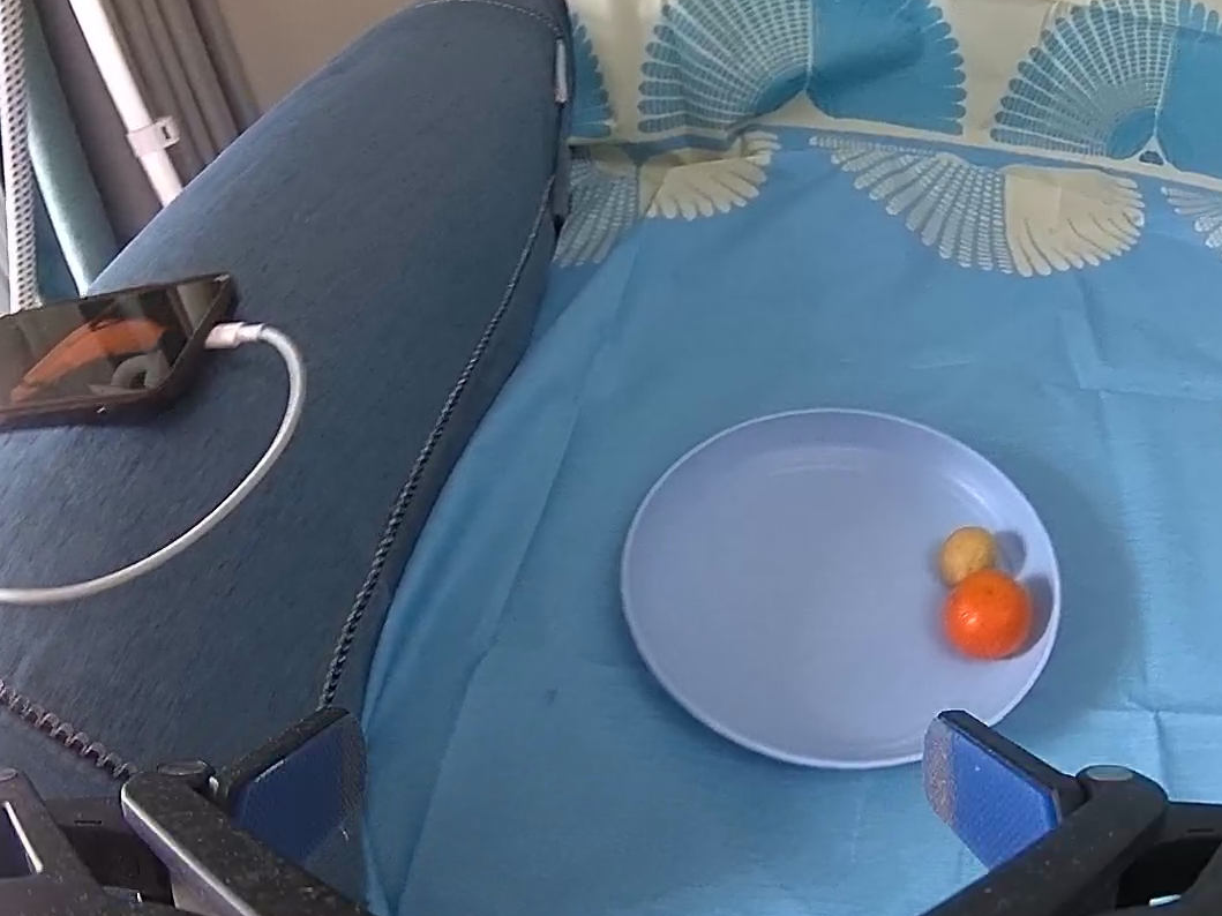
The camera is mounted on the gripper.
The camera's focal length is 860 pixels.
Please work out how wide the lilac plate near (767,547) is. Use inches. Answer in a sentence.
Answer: The span of the lilac plate near (767,547) from edge to edge is 7.6 inches.
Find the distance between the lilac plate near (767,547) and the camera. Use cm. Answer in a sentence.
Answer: Seen from the camera, the lilac plate near (767,547) lies at a depth of 39.5 centimetres.
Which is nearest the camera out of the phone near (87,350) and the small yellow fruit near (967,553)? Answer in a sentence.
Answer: Measured from the camera, the closer of the phone near (87,350) and the small yellow fruit near (967,553) is the phone.
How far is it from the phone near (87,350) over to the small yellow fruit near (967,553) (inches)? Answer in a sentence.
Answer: The phone near (87,350) and the small yellow fruit near (967,553) are 15.2 inches apart.
